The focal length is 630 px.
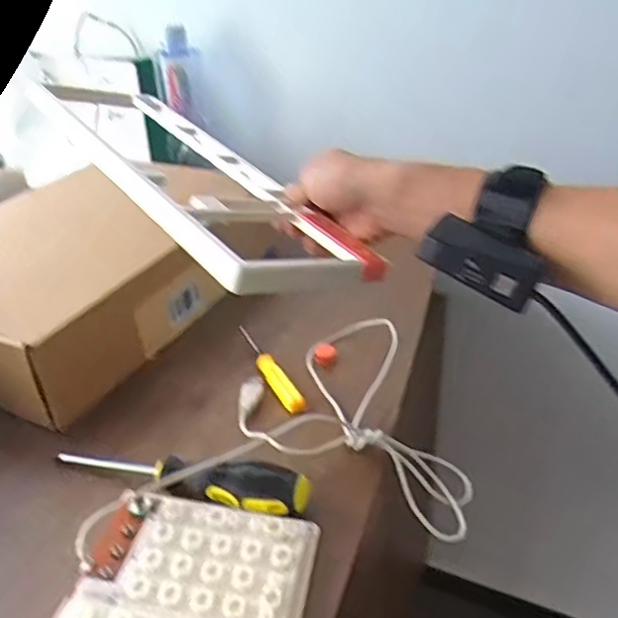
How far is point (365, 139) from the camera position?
0.823 m

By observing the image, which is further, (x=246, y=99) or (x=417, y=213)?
(x=246, y=99)

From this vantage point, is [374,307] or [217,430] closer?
[217,430]

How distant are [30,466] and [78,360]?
8.9cm

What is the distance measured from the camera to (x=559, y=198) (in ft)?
1.239

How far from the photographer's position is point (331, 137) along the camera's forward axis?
85.5 centimetres

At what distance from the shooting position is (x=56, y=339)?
49.3cm

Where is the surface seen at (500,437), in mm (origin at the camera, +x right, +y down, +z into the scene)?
(199, 133, 657)

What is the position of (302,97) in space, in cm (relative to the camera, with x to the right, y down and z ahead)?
(-0.8, -27.5, 82.4)

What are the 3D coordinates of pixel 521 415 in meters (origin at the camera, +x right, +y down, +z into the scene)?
(0.210, 0.105, 0.628)

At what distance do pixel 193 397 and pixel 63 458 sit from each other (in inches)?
4.55

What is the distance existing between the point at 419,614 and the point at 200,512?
88.7cm

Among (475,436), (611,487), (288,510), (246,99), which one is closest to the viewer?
(288,510)

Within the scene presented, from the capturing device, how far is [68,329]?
0.502 meters

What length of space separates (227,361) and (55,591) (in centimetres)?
23.8

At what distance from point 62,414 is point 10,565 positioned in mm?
124

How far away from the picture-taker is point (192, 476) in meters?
0.435

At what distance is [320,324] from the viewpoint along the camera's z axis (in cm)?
64.7

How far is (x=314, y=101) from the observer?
0.816m

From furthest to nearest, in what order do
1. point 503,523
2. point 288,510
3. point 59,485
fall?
point 503,523 → point 59,485 → point 288,510

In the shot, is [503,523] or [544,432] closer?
[544,432]

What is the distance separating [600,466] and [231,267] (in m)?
0.423

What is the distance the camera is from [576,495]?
0.632 metres
